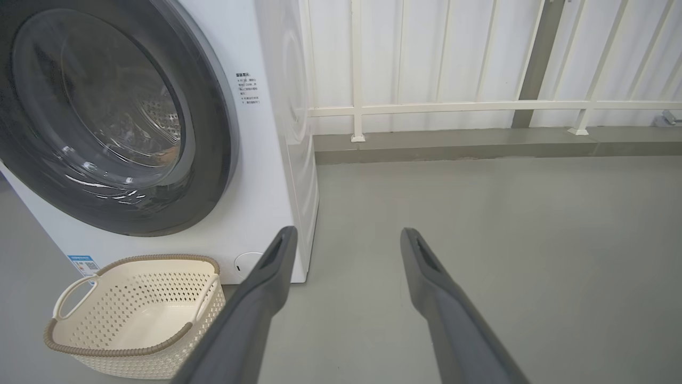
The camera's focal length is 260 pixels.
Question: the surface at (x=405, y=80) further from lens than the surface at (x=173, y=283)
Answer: Yes.

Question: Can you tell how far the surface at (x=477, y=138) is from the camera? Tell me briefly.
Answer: I'd estimate 127.6 cm.

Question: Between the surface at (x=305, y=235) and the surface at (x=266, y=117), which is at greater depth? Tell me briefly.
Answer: The surface at (x=305, y=235) sits farther back.

